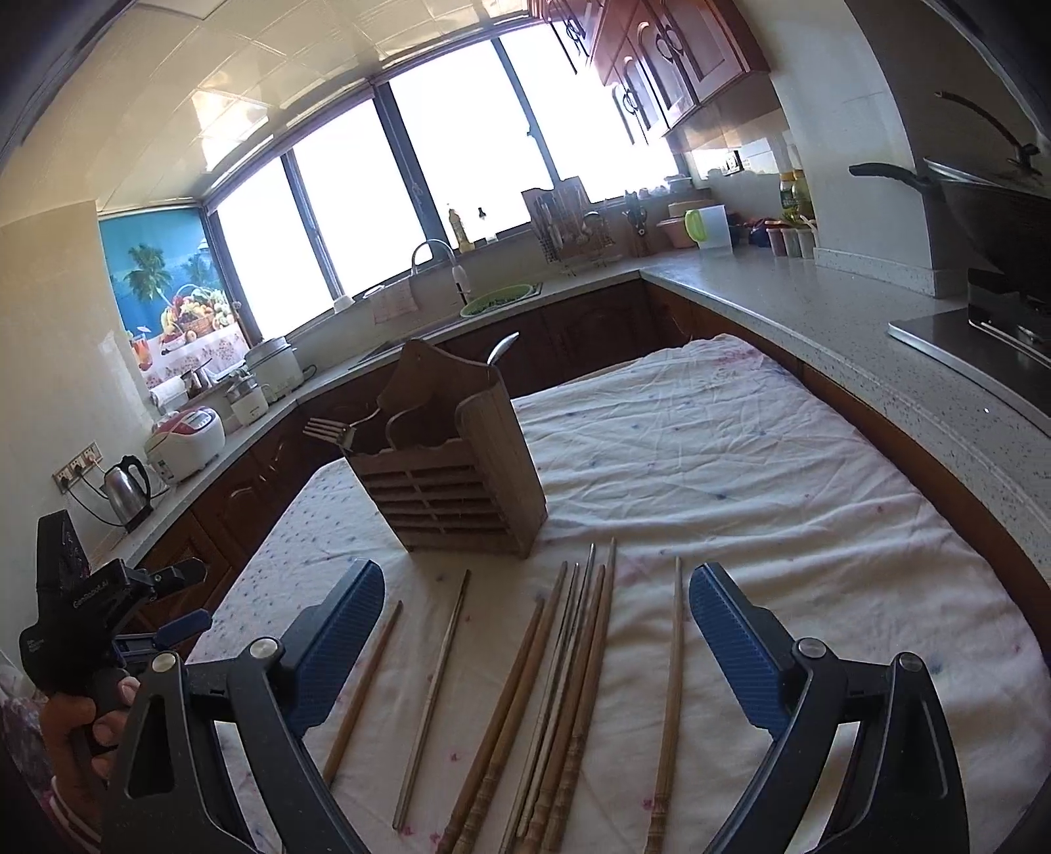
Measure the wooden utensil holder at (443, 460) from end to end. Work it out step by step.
Real size ~ 18.3 cm
Opposite edges: (400, 356), (472, 550)
Size in the image = sqrt((472 - 400)**2 + (550 - 356)**2) = 207 px
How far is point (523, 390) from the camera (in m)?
1.432
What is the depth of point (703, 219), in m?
0.981
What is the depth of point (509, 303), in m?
1.341
